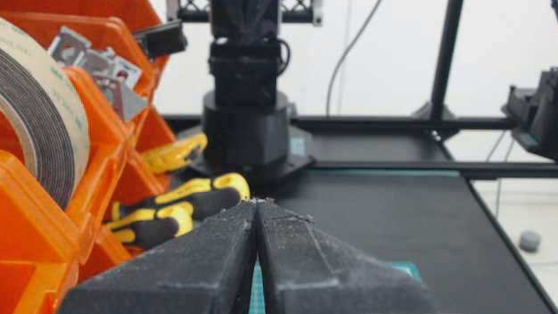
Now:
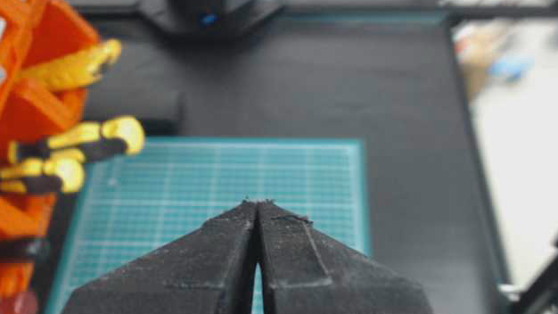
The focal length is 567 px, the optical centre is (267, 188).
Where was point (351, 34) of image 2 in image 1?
[379, 184]
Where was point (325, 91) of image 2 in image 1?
[366, 226]
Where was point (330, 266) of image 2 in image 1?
on the gripper
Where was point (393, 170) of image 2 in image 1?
[451, 288]
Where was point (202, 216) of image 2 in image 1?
out of view
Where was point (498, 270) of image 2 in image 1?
out of view
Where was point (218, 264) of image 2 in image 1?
on the gripper
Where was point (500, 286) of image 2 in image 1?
out of view
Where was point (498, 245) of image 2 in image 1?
out of view
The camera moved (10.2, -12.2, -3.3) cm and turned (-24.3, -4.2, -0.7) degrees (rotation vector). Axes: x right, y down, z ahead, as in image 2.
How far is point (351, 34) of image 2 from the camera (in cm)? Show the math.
In image 1: (379, 184)
Lens distortion: small
Without the rotation = (379, 184) rotated by (24.3, 4.2, 0.7) degrees = (439, -74)
Disparity in y = -74 − 34 = -108 px
Pixels from centre = -74 − 188 = -262 px
Depth = (focal length × move down − pixels from centre × move ahead) ÷ disparity = (567 × (-12.2) − (-262) × (-3.3)) ÷ (-108) = (-6917.4 − 864.6) ÷ (-108) = -7782 ÷ (-108) = 72.1 cm
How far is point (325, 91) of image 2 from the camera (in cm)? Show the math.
In image 1: (366, 226)
Lens distortion: small
Without the rotation = (366, 226) rotated by (24.3, 4.2, 0.7) degrees = (419, -24)
Disparity in y = -24 − 91 = -115 px
Pixels from centre = -24 − 188 = -212 px
Depth = (focal length × move down − pixels from centre × move ahead) ÷ disparity = (567 × (-12.2) − (-212) × (-3.3)) ÷ (-115) = (-6917.4 − 699.6) ÷ (-115) = -7617 ÷ (-115) = 66.2 cm
